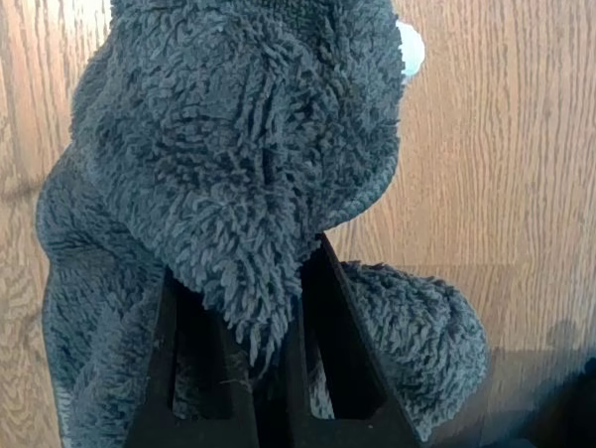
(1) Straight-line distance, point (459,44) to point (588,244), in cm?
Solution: About 20.0 cm.
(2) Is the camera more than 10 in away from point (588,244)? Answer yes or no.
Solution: Yes.
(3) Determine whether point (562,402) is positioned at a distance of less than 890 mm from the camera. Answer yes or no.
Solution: Yes.
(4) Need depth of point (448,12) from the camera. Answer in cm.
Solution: About 47.6 cm.
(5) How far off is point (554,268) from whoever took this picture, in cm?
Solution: About 56.6 cm.
